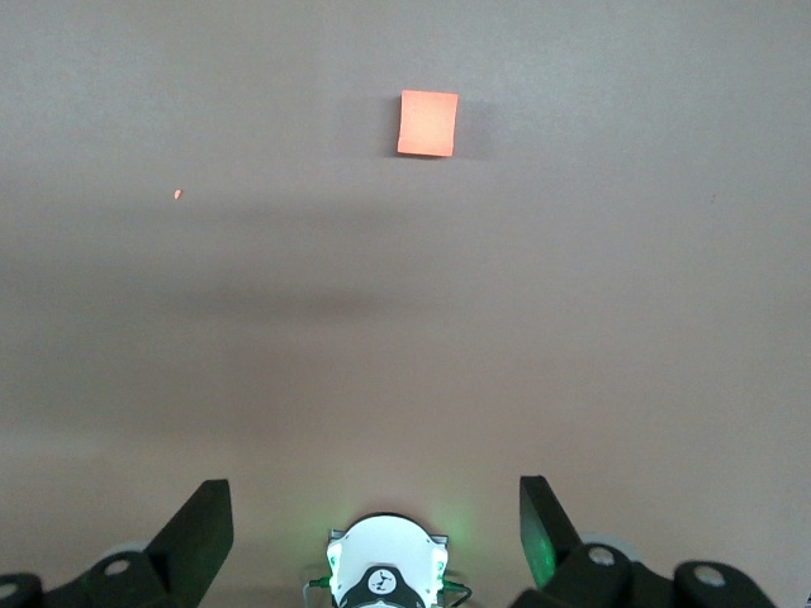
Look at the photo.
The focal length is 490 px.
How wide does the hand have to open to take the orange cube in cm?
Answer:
approximately 5.7 cm
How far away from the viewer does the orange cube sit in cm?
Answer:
approximately 52.3 cm
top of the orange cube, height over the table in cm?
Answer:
approximately 5.6 cm
